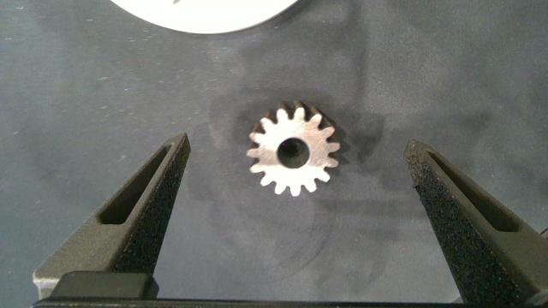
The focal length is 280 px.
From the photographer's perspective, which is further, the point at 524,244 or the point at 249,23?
the point at 249,23

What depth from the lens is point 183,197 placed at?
16.3 cm

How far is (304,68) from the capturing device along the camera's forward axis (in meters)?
0.139

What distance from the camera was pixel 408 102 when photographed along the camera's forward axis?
144mm

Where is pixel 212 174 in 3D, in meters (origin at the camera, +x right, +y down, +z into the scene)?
(-0.035, 0.012, 0.158)

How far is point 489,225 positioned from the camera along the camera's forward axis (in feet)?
0.257

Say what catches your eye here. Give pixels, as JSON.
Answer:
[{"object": "loose planetary gear", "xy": [294, 150]}]

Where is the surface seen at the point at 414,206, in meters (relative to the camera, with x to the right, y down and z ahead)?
(0.083, 0.031, 0.163)

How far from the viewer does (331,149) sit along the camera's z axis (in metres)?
0.127

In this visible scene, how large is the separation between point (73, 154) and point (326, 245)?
0.158 metres

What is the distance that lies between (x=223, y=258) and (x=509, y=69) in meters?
0.190

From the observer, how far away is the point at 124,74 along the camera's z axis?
0.141m

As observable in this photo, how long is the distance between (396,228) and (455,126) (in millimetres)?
67

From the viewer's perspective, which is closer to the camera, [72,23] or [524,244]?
[524,244]

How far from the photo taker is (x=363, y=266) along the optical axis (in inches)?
6.98

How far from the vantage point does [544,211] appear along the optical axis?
162 mm

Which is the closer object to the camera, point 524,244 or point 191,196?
point 524,244

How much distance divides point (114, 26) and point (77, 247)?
11.1cm
